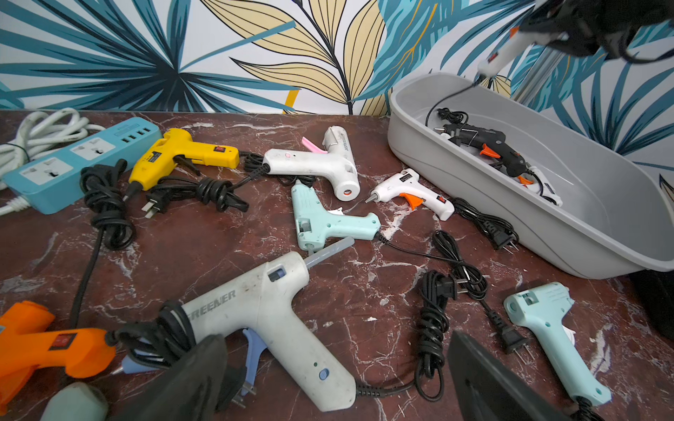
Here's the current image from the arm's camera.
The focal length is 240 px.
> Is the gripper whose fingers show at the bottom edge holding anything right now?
No, nothing appears held.
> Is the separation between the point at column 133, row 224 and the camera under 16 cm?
No.
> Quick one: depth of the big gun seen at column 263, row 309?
Roughly 22.1 cm.
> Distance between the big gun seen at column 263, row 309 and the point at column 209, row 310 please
Roughly 4.5 cm.
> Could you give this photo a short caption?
Colorful glue guns with bundled cords lie scattered across a reddish-brown marbled surface beside a grey bin.
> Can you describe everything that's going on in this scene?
Several glue guns in white, yellow, orange and pale mint are spread over a dark red marbled surface, most with black cords. A blue power strip with a white cable sits at the left, and a grey bin with a few items inside is at the right, with another dark gripper holding a white and orange object above it. Behind it all is a wall decorated with large blue and cream leaves.
